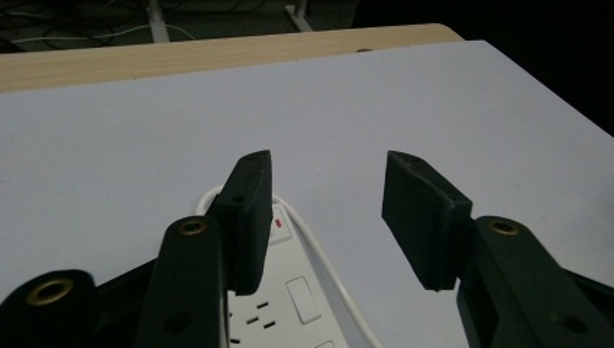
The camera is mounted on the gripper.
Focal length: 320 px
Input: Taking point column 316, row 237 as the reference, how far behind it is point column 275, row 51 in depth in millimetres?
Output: 191 millimeters
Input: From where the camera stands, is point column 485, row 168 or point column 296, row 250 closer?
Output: point column 296, row 250
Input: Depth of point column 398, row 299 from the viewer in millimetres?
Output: 250 millimeters
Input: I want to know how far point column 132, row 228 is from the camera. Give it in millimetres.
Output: 244 millimeters
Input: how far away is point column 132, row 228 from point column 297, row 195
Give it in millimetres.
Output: 138 millimeters
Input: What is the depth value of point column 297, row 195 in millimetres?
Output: 293 millimeters
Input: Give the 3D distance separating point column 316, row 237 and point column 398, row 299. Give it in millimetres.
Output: 82 millimeters
